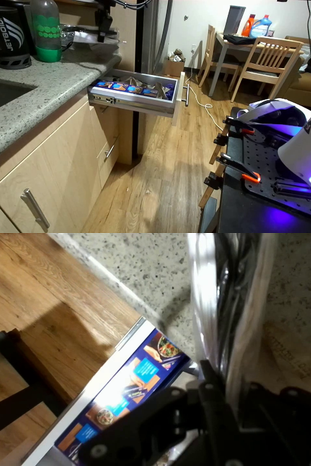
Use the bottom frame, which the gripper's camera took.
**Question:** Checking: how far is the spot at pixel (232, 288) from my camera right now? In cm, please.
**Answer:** 13.4 centimetres.

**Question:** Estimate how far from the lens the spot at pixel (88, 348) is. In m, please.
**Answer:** 1.161 metres.

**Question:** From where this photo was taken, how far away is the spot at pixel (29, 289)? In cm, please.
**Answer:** 114.5 centimetres.

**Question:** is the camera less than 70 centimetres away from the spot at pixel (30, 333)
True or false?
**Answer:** False.

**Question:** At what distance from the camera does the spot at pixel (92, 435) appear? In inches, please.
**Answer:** 13.8 inches.

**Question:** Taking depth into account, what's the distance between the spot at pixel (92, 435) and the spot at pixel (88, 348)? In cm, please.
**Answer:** 85.2 centimetres.

